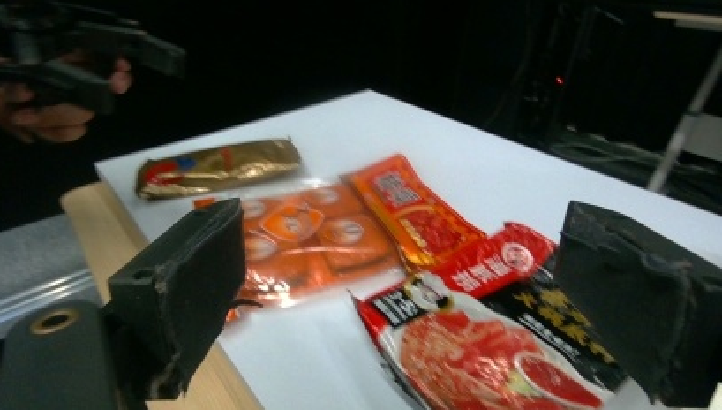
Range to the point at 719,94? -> Roughly 1467 mm.
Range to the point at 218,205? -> Roughly 88 mm.
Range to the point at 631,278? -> Roughly 71 mm.
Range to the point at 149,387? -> Roughly 65 mm.
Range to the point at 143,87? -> Roughly 1033 mm.
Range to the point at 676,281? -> Roughly 62 mm.
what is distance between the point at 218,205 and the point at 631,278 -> Roughly 86 mm in a straight line.
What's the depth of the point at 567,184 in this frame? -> Maybe 487 mm.
